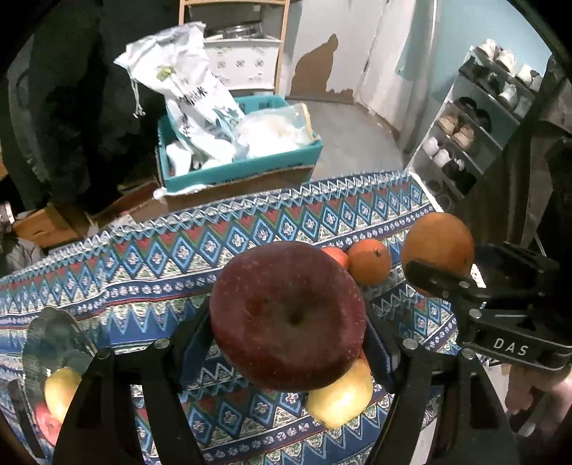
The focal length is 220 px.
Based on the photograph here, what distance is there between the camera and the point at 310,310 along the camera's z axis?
7.9 cm

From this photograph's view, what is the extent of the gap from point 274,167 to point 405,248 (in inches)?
13.78

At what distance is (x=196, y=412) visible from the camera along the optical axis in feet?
0.532

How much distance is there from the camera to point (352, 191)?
1.154 ft

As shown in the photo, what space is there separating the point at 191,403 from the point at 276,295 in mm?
197

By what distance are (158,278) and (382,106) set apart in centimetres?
177.2

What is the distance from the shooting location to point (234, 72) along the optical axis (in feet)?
1.517

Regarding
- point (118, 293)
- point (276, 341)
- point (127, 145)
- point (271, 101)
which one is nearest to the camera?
point (276, 341)

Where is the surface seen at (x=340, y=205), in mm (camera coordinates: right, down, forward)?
(88, -56, 338)

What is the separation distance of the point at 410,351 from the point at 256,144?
1.484ft

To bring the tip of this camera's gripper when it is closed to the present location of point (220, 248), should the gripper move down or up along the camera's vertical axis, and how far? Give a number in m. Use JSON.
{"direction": "up", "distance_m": 0.026}

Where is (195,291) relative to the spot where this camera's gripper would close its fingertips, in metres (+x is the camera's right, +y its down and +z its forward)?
(-0.106, 0.025, 0.110)

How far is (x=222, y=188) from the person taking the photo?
0.415 meters

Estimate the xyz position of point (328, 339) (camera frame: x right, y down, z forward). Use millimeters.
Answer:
(17, 37, 75)

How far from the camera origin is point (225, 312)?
0.080 metres

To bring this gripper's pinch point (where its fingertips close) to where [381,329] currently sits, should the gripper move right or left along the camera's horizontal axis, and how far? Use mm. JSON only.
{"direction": "right", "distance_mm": 42}

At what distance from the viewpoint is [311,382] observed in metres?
0.072

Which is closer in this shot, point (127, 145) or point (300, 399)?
point (300, 399)

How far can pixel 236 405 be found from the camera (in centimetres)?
18.2

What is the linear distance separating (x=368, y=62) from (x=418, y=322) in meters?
1.791

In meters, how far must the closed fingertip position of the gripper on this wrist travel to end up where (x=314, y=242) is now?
0.185

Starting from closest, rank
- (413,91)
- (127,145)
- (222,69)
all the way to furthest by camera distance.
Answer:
(127,145)
(222,69)
(413,91)

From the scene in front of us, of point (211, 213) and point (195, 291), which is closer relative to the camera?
point (195, 291)

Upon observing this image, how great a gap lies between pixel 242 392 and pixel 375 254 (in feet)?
0.737

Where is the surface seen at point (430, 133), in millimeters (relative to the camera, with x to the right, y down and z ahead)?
(740, -547, 834)

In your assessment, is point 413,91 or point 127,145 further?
point 413,91

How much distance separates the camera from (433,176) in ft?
3.093
